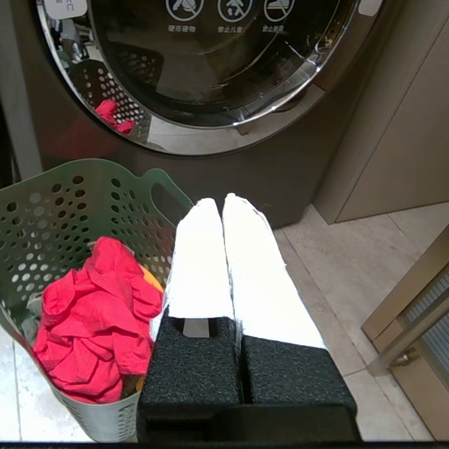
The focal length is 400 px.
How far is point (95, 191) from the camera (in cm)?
73.1
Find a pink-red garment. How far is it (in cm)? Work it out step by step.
Position in the image: (100, 304)
Edges: (48, 375), (148, 282)
Size in the image = sqrt((148 - 48)**2 + (375 - 282)**2) = 137 px
True size ~ 21.3 cm
Distance = focal length * true size / size in the image = 400 * 21.3 / 137 = 62.2 cm
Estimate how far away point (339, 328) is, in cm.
92.4
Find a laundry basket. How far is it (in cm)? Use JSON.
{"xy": [28, 229], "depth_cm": 70.5}
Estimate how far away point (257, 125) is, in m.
0.737
